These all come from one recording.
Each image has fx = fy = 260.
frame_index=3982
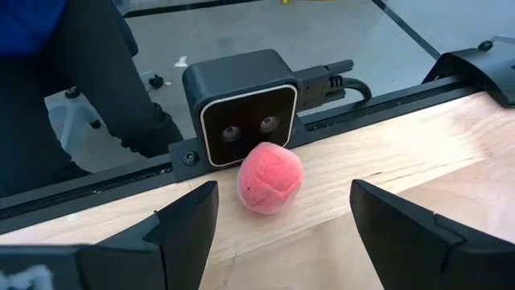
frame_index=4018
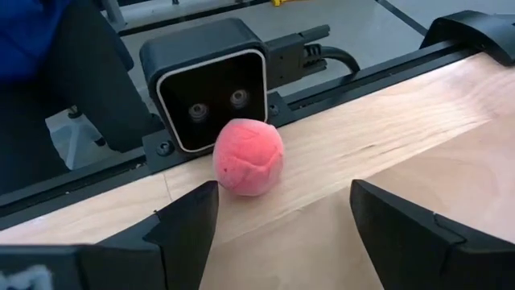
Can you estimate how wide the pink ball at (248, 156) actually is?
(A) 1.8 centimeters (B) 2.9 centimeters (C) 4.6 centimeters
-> (B) 2.9 centimeters
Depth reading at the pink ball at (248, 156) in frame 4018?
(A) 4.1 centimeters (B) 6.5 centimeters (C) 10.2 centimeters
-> (C) 10.2 centimeters
